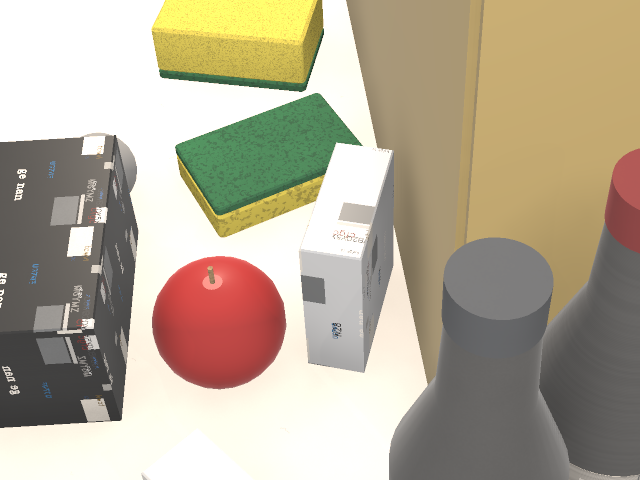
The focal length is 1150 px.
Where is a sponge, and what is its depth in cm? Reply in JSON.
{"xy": [262, 163], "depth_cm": 65.0}
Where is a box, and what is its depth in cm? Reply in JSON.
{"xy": [348, 256], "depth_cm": 51.6}
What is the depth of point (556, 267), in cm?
44.9
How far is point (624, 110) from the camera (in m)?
0.392
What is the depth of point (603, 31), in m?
0.365
